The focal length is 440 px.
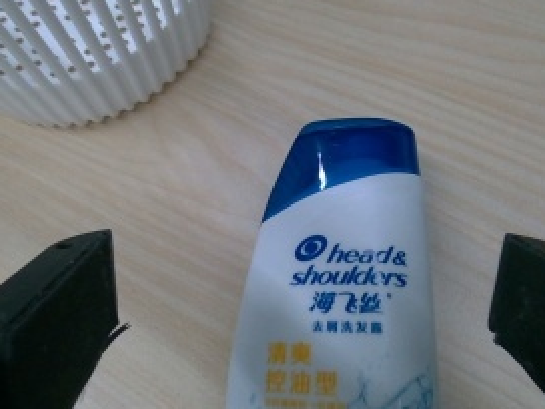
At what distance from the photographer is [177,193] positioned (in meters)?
0.176

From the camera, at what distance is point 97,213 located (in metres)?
0.174

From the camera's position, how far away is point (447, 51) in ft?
0.646

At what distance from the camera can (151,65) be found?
6.83 inches

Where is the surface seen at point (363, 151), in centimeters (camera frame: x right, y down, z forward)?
(2.9, -1.7, 14.0)

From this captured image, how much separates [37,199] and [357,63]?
0.150 m

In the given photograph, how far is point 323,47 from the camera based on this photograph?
0.202 metres

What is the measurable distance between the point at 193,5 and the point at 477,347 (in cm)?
16.5

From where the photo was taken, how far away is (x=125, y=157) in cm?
18.4

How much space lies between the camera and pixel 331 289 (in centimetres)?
12.2

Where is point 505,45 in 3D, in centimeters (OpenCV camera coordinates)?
(10.3, -7.0, 19.7)

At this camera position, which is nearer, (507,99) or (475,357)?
(475,357)

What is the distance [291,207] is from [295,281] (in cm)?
2.4

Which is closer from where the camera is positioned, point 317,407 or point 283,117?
point 317,407

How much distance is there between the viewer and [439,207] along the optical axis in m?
0.167

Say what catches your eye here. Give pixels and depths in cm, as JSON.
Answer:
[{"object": "bottle", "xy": [341, 277], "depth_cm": 12.3}, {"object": "basket", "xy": [65, 45], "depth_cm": 14.5}]

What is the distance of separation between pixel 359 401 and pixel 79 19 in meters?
0.142
